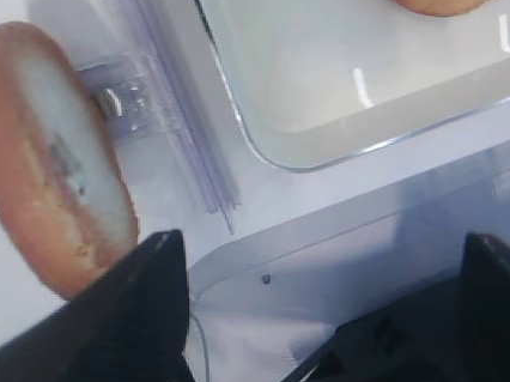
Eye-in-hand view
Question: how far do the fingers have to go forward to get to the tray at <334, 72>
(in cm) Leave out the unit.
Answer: 16.7

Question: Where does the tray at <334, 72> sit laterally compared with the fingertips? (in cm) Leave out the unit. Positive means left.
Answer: -0.7

